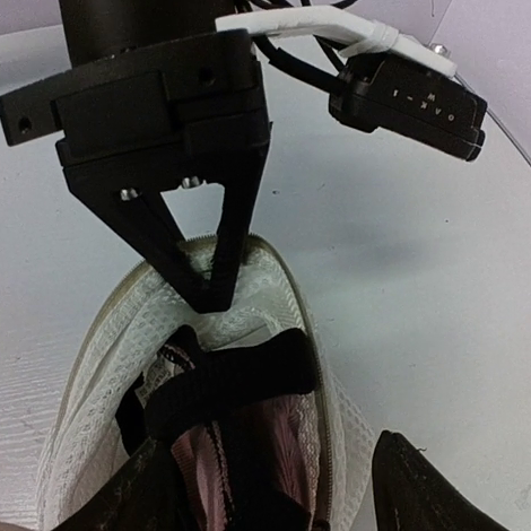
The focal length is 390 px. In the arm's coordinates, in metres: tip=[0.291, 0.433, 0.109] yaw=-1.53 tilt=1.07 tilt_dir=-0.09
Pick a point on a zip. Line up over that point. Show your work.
Zip: at (199, 242)
Going straight down, the gripper lands at: (229, 475)
Gap right in the picture ~ -0.026 m
Gap up in the picture ~ 0.078 m
Picture right, in the arm's axes = (cos(yaw), sin(yaw)) = (cos(-1.53), sin(-1.53)) = (0.041, -0.999)
Picture up, in the arm's axes = (-sin(yaw), cos(yaw)) = (0.999, 0.041)
Move = gap right * picture right + gap up * picture up = -0.026 * (0.041, -0.999) + 0.078 * (0.999, 0.041) = (0.077, 0.029) m
Goal = tip + move = (0.291, 0.433) + (0.077, 0.029) = (0.368, 0.462) m
Distance to move = sqrt(0.077**2 + 0.029**2) = 0.082 m
Lined up before the move (within 0.02 m)? 0.082 >= 0.02, so no
